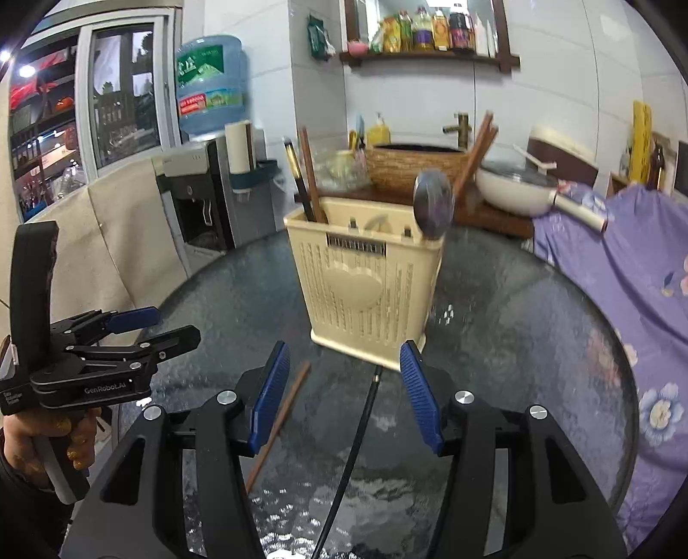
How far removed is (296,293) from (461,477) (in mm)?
379

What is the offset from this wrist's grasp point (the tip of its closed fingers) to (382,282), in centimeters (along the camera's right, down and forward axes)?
(3.1, -3.3, 9.3)

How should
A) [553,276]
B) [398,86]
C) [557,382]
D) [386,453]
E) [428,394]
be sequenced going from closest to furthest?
1. [428,394]
2. [386,453]
3. [557,382]
4. [553,276]
5. [398,86]

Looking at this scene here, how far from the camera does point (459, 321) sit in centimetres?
33.3

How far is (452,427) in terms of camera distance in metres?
0.07

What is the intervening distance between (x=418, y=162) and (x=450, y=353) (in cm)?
59.7

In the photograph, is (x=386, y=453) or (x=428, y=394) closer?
(x=428, y=394)

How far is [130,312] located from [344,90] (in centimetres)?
125.6

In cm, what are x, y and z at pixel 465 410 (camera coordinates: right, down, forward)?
(3.9, 4.2, 7.0)

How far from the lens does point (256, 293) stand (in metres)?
0.42

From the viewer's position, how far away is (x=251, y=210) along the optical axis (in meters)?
0.95

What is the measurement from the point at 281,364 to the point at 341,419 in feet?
0.54

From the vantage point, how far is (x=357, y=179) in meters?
0.87

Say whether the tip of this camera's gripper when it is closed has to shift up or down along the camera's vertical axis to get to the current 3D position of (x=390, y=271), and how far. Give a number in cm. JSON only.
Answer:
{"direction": "up", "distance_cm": 4.1}

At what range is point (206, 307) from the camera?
1.280 ft

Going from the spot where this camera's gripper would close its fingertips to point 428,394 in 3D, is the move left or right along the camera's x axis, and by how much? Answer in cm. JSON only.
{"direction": "right", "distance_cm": 2.8}

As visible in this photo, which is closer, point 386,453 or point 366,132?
point 386,453

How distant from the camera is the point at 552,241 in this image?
56.5cm

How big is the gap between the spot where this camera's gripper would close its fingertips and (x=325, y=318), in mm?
164

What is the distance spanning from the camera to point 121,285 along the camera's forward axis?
30.20 inches

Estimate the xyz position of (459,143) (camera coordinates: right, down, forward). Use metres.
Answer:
(0.466, -0.541, 0.900)

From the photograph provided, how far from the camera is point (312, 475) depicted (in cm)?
18.3

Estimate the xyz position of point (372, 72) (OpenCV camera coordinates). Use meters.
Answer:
(0.131, -0.926, 0.930)

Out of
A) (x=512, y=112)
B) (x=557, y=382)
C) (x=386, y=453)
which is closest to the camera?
(x=386, y=453)

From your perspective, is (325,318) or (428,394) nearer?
(428,394)

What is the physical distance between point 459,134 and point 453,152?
94 millimetres

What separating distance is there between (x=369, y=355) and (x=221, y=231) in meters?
0.78
